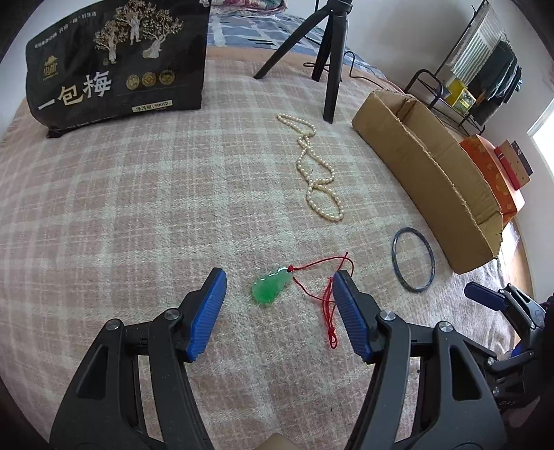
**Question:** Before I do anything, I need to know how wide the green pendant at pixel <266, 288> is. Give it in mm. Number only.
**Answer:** 17

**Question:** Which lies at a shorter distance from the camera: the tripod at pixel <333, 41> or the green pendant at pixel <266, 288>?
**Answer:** green pendant

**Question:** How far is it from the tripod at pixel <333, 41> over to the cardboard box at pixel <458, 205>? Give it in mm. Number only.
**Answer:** 243

